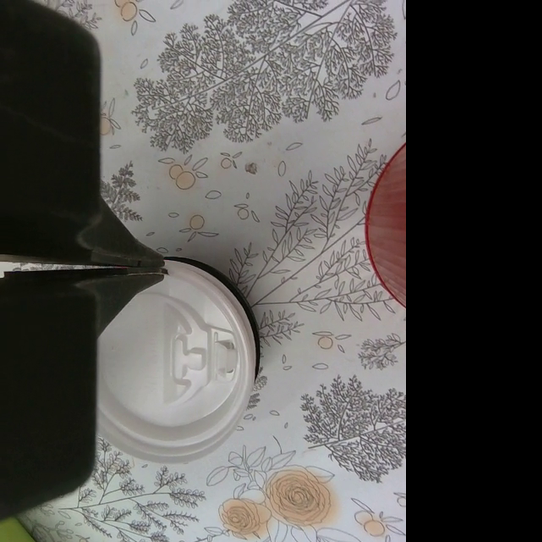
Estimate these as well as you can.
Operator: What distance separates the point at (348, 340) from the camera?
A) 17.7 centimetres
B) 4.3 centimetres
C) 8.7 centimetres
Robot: A
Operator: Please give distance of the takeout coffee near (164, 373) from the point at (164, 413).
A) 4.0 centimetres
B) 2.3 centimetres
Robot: B
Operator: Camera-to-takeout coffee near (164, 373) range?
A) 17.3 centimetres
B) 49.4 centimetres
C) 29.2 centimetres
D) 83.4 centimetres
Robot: A
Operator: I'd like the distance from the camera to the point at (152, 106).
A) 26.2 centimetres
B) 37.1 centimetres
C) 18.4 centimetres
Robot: C
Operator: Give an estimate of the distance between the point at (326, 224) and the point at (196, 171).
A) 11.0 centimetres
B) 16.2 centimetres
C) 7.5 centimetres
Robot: C
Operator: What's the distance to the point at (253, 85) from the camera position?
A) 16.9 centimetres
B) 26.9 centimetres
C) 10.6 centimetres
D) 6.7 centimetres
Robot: A
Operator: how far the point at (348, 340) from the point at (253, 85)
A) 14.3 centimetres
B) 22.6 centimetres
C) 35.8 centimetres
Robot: A
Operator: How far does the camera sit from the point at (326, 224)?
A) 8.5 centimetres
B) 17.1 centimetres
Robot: B
